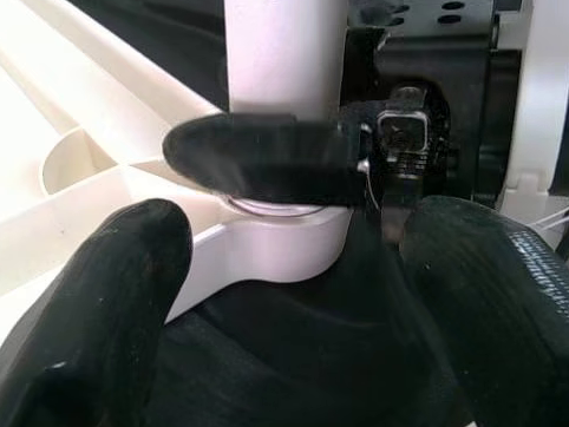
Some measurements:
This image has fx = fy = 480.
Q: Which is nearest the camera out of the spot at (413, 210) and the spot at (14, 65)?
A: The spot at (413, 210)
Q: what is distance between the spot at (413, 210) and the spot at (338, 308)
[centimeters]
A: Around 7.2 centimetres
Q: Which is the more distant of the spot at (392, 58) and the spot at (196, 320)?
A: The spot at (196, 320)
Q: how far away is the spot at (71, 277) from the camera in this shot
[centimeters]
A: Around 6.7 centimetres
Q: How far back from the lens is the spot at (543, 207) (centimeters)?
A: Around 12.1 centimetres
